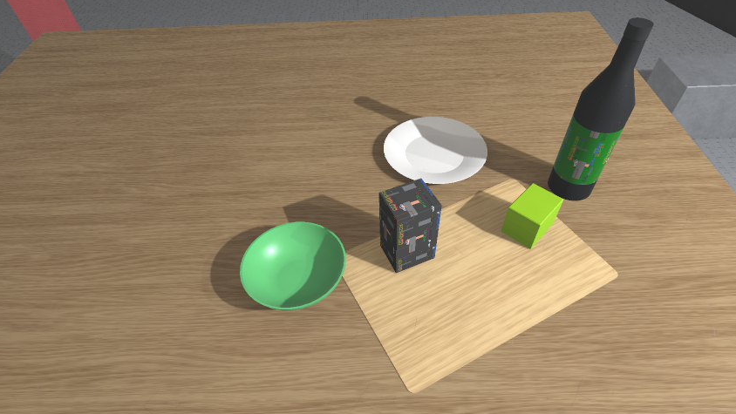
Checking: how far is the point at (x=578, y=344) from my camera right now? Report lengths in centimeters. 58.4
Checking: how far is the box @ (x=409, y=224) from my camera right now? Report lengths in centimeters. 59.4
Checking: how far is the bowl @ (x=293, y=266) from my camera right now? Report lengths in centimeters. 68.3
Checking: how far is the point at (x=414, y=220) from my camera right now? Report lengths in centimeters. 59.4
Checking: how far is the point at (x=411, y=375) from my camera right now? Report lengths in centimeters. 56.5
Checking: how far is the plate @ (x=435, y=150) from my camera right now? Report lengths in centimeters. 85.9
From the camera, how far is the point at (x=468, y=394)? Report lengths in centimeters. 54.6
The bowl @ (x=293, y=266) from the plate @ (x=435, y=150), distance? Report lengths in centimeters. 37.0
